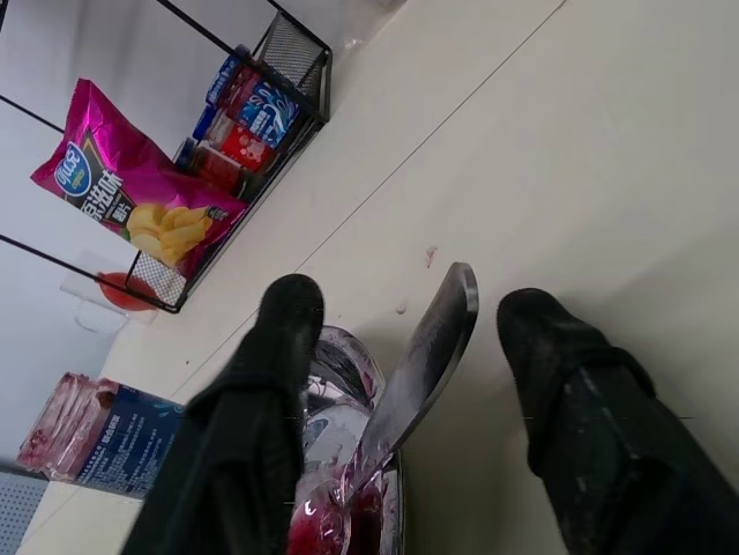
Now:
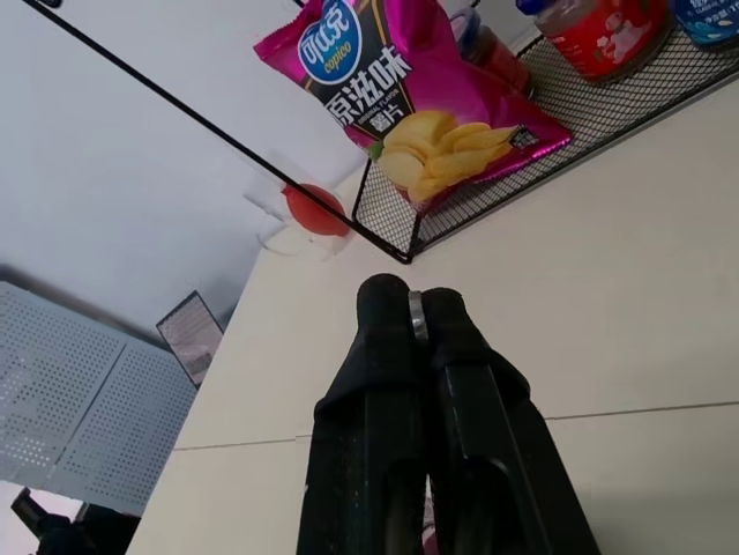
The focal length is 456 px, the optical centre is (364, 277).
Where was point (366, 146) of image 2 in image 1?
[118, 233]
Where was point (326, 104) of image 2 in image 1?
[80, 208]
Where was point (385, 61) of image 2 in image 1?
[106, 178]
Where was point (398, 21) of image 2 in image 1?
[109, 153]
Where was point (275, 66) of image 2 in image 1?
[46, 188]
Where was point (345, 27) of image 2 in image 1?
[78, 160]
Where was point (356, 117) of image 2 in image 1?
[102, 214]
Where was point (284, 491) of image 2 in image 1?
[86, 511]
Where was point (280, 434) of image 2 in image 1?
hidden
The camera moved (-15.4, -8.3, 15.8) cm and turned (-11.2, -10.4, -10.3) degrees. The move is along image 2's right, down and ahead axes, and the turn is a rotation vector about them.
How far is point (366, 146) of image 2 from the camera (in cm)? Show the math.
In image 1: (118, 233)
Lens distortion: small
With the camera's turn undone = (118, 233) rotated by (11.2, 10.4, 10.3) degrees = (227, 112)
Shift in x = 227 - 366 = -139 px
Pixels from centre = 227 - 364 = -137 px
Depth = (focal length * move right - pixels from centre * move ahead) / shift = (456 * (-15.4) - (-137) * 15.8) / (-139) = (-7022.4 - (-2164.6)) / (-139) = -4857.8 / (-139) = 34.9 cm
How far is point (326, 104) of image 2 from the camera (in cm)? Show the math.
In image 1: (80, 208)
Lens distortion: small
With the camera's turn undone = (80, 208) rotated by (11.2, 10.4, 10.3) degrees = (195, 82)
Shift in x = 195 - 326 = -131 px
Pixels from centre = 195 - 364 = -169 px
Depth = (focal length * move right - pixels from centre * move ahead) / shift = (456 * (-15.4) - (-169) * 15.8) / (-131) = (-7022.4 - (-2670.2)) / (-131) = -4352.2 / (-131) = 33.2 cm
